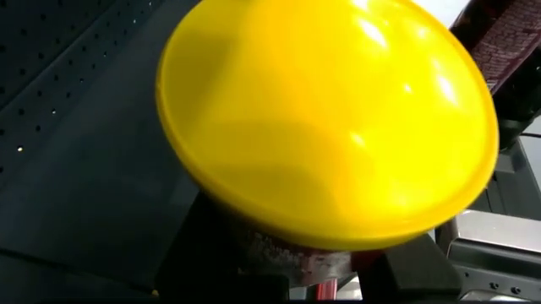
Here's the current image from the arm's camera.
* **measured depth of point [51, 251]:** 8.9in
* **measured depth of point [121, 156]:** 10.9in
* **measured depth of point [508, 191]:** 17.1in
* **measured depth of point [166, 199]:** 10.1in
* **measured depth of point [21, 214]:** 9.4in
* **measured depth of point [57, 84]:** 11.8in
